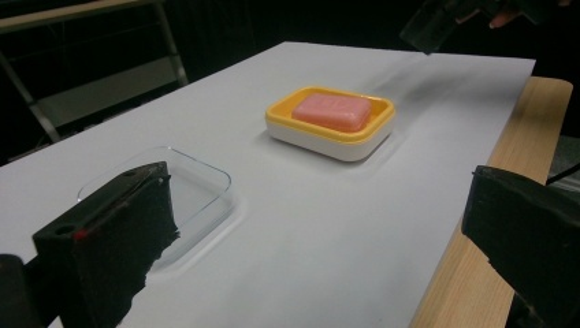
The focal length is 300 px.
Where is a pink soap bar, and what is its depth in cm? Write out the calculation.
Location: (339, 112)
Edges: (295, 107), (369, 116)
Span in the image = sqrt((369 - 295)^2 + (116 - 107)^2) = 75 px
Physical span: about 7.9 cm
Depth = focal length * physical span / span in the image = 300 * 7.9 / 75 = 31.6 cm
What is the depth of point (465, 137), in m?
0.315
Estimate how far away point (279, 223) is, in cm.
25.0
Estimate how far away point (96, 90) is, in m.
1.661
